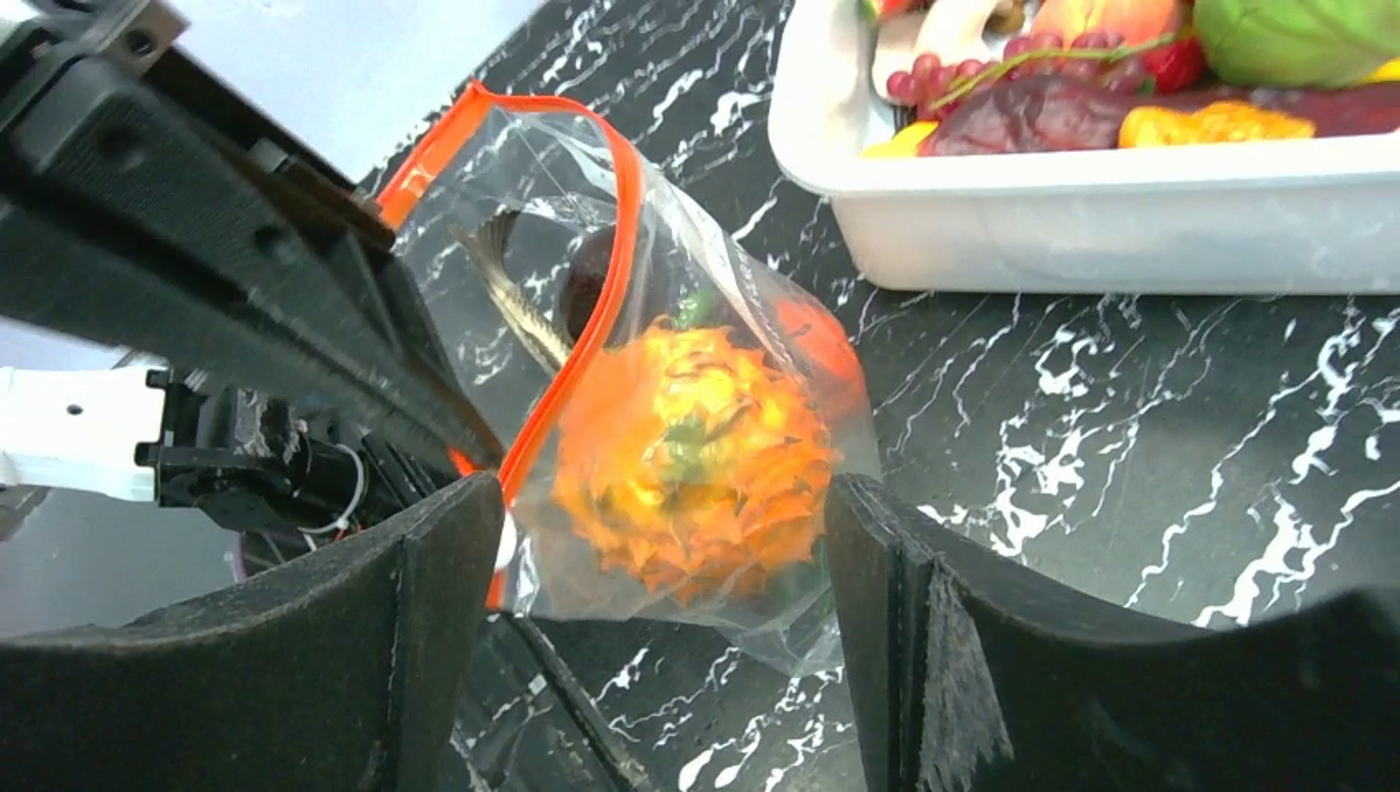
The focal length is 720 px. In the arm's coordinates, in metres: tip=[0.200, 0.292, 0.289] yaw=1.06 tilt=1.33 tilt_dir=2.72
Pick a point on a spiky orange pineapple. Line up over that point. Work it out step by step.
Spiky orange pineapple: at (692, 471)
Where the gripper would land: (845, 639)
Gap right in the picture ~ -0.018 m
Gap up in the picture ~ 0.030 m
Picture right, in the arm's axes = (cos(yaw), sin(yaw)) = (cos(1.06), sin(1.06)) = (0.489, 0.872)
Picture up, in the arm's axes = (-sin(yaw), cos(yaw)) = (-0.872, 0.489)
Move = gap right * picture right + gap up * picture up = -0.018 * (0.489, 0.872) + 0.030 * (-0.872, 0.489) = (-0.035, -0.001) m
New position = tip + move = (0.200, 0.292) + (-0.035, -0.001) = (0.165, 0.291) m
Length of the move = sqrt((-0.035)**2 + (-0.001)**2) = 0.035 m
Lined up to begin with (within 0.02 m)? 0.035 >= 0.02, so no
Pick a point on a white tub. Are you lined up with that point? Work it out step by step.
White tub: at (1237, 218)
Where the gripper would land: (845, 639)
Gap right in the picture ~ 0.196 m
Gap up in the picture ~ 0.149 m
Picture right, in the arm's axes = (cos(yaw), sin(yaw)) = (cos(1.06), sin(1.06)) = (0.489, 0.872)
Picture up, in the arm's axes = (-sin(yaw), cos(yaw)) = (-0.872, 0.489)
Move = gap right * picture right + gap up * picture up = 0.196 * (0.489, 0.872) + 0.149 * (-0.872, 0.489) = (-0.034, 0.244) m
New position = tip + move = (0.200, 0.292) + (-0.034, 0.244) = (0.166, 0.536) m
Length of the move = sqrt((-0.034)**2 + 0.244**2) = 0.246 m
Lined up (within 0.02 m)? 0.246 >= 0.02, so no
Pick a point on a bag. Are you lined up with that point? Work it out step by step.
Bag: at (692, 424)
Where the gripper would land: (845, 639)
Gap right in the picture ~ -0.016 m
Gap up in the picture ~ 0.044 m
Picture right, in the arm's axes = (cos(yaw), sin(yaw)) = (cos(1.06), sin(1.06)) = (0.489, 0.872)
Picture up, in the arm's axes = (-sin(yaw), cos(yaw)) = (-0.872, 0.489)
Move = gap right * picture right + gap up * picture up = -0.016 * (0.489, 0.872) + 0.044 * (-0.872, 0.489) = (-0.046, 0.008) m
New position = tip + move = (0.200, 0.292) + (-0.046, 0.008) = (0.154, 0.300) m
Length of the move = sqrt((-0.046)**2 + 0.008**2) = 0.047 m
Lined up (within 0.02 m)? 0.047 >= 0.02, so no
